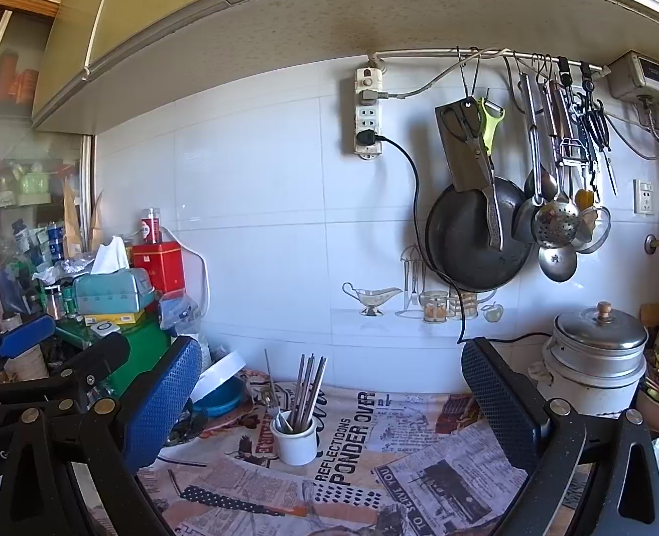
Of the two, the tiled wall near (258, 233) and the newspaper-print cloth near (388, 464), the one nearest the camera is the newspaper-print cloth.
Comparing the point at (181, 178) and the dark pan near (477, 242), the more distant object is the point at (181, 178).
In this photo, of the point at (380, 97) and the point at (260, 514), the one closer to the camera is the point at (260, 514).
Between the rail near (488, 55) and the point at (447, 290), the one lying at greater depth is the point at (447, 290).
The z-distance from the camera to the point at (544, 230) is 19.2 inches.
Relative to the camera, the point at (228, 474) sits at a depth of 19.6 inches.
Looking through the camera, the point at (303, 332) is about 29.6 inches away.
